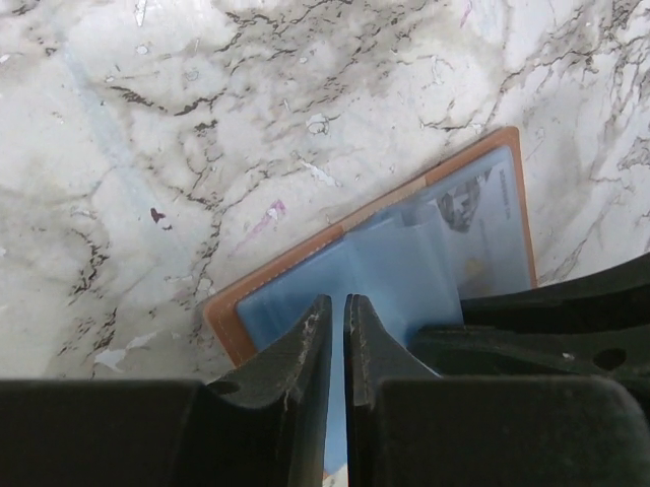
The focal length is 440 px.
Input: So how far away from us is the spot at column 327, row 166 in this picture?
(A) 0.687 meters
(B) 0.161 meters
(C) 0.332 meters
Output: (B) 0.161 meters
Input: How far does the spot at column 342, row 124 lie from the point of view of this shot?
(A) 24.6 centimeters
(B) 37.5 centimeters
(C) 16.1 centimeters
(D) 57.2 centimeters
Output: (C) 16.1 centimeters
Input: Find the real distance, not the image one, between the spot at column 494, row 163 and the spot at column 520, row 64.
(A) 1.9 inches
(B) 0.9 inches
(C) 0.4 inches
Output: (A) 1.9 inches
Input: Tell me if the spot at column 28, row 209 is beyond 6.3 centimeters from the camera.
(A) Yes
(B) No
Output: (A) Yes
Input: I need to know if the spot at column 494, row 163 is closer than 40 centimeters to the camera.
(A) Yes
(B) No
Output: (A) Yes
